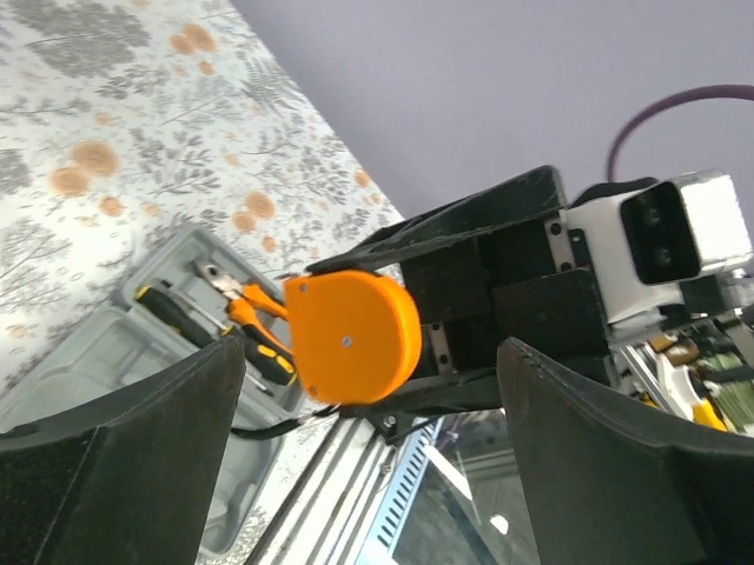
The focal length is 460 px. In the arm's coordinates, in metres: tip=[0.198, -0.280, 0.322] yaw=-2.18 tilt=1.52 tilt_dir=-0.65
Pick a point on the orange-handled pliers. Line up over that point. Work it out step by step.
Orange-handled pliers: pixel (247, 299)
Going straight down, the gripper lands at: (94, 493)
Gap right in the picture ≈ 0.076 m
Gap up in the picture ≈ 0.195 m
Picture right, in the arm's axes = (cos(yaw), sin(yaw)) = (cos(-2.18), sin(-2.18)) = (-0.572, -0.820)
Picture up, in the arm's axes = (-sin(yaw), cos(yaw)) = (0.820, -0.572)
Move = gap right × picture right + gap up × picture up = 0.076 × (-0.572, -0.820) + 0.195 × (0.820, -0.572) = (0.116, -0.174) m
Target = tip + move = (0.198, -0.280) + (0.116, -0.174) = (0.314, -0.454) m
Distance to move = √(0.116² + (-0.174)²) = 0.209 m
Lined up to begin with (within 0.02 m)? 0.209 ≥ 0.02, so no
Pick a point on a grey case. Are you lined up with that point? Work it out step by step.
Grey case: pixel (121, 344)
Going straight down, the gripper lands at: (94, 493)
Gap right in the picture ≈ -0.019 m (measured in the arm's xy plane; from this camera angle, the point appears right of the landing spot)
Gap up in the picture ≈ 0.115 m
Picture right, in the arm's axes = (cos(yaw), sin(yaw)) = (cos(-2.18), sin(-2.18)) = (-0.572, -0.820)
Picture up, in the arm's axes = (-sin(yaw), cos(yaw)) = (0.820, -0.572)
Move = gap right × picture right + gap up × picture up = -0.019 × (-0.572, -0.820) + 0.115 × (0.820, -0.572) = (0.105, -0.050) m
Target = tip + move = (0.198, -0.280) + (0.105, -0.050) = (0.303, -0.330) m
Distance to move = √(0.105² + (-0.050)²) = 0.116 m
Lined up (within 0.02 m)? 0.116 ≥ 0.02, so no
